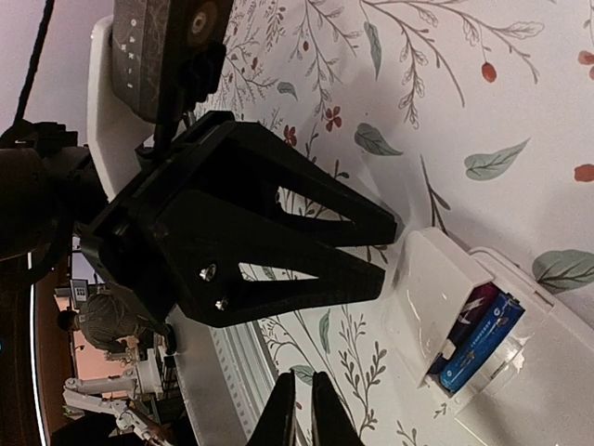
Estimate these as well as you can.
Q: Tell me the distance between point [349, 228] and point [188, 309]. Answer in mm. Number only.
A: 80
Q: I want to know how far point [433, 30] is from the camera. Answer in mm. Number only.
A: 108
Q: What's the camera depth reading for point [118, 62]? Answer in mm. Number only.
A: 74
Q: Tell me the distance from the camera to point [222, 332]. Answer in mm. Number only.
A: 331
Q: Let me know whether point [349, 228] is farther from the camera than 86mm. Answer yes or no.
A: yes
Q: How far is point [188, 309] from me, looking through this camera? Answer in mm. Number only.
A: 130
Q: Can you tell if point [507, 306] is more than 30mm away from the camera? Answer yes or no.
A: yes
Q: What's the camera depth reading for point [532, 38]? Answer in mm. Number only.
A: 75
